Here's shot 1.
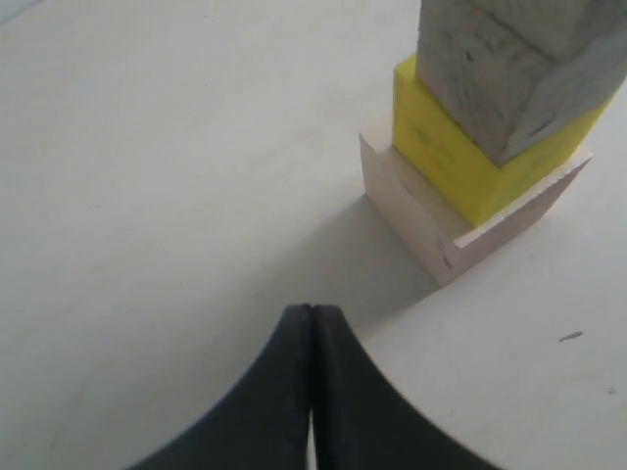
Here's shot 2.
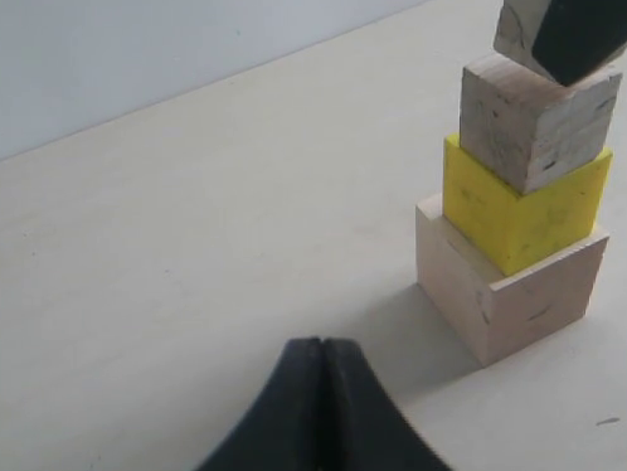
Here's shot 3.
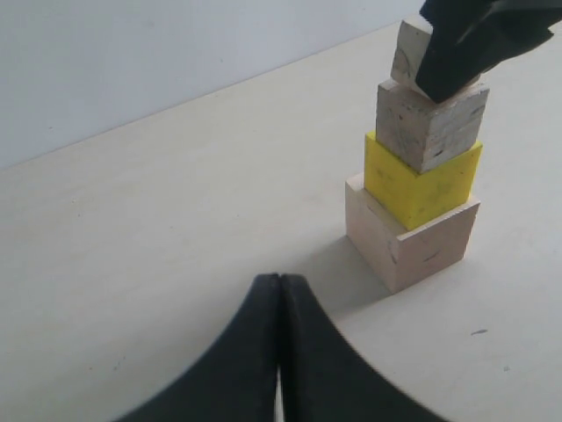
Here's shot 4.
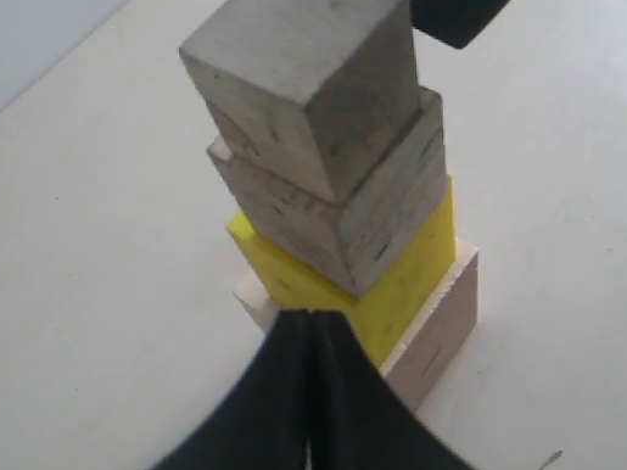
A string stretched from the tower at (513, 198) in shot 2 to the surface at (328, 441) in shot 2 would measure 22.5 cm.
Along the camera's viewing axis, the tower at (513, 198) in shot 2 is 29.8 cm out.
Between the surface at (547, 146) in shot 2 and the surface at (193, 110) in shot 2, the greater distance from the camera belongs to the surface at (193, 110) in shot 2.
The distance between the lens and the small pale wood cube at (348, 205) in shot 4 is 15.7 cm.
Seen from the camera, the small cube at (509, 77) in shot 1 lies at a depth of 13.7 cm.
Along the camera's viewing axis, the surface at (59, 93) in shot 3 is 55.6 cm out.
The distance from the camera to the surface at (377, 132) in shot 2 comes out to 56.4 cm.
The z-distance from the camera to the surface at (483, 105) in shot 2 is 29.0 cm.
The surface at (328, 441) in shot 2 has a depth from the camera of 9.9 cm.
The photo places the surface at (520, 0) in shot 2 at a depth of 24.6 cm.
